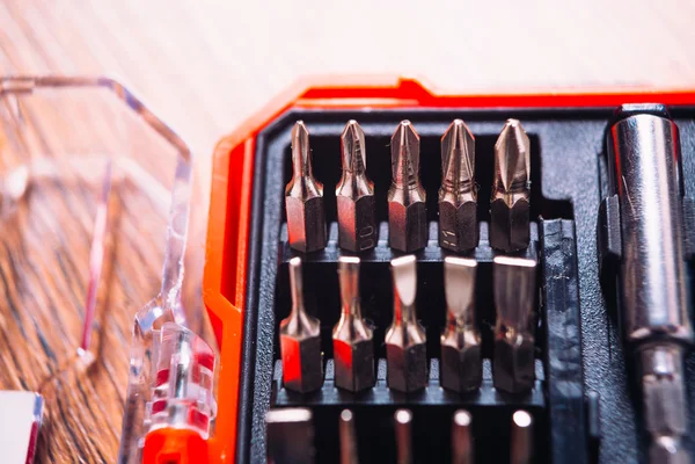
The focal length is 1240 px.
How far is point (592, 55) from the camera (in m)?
0.255
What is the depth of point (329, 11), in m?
0.265
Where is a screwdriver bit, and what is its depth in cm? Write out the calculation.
Position in the image: (300, 340)
Opposite edges: (294, 258), (304, 392)
Apparent size = √((304 − 294)² + (392 − 258)²) = 134 px
Physical size ≈ 2.2 cm
Distance = focal length × physical size ÷ apparent size = 1240 × 2.2 ÷ 134 = 20.4 cm
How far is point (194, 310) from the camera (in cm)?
23.8
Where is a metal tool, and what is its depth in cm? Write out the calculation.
Position in the image: (405, 332)
Opposite edges: (403, 256), (407, 391)
Apparent size = √((407 − 403)² + (391 − 256)²) = 135 px
Physical size ≈ 2.2 cm
Distance = focal length × physical size ÷ apparent size = 1240 × 2.2 ÷ 135 = 20.2 cm
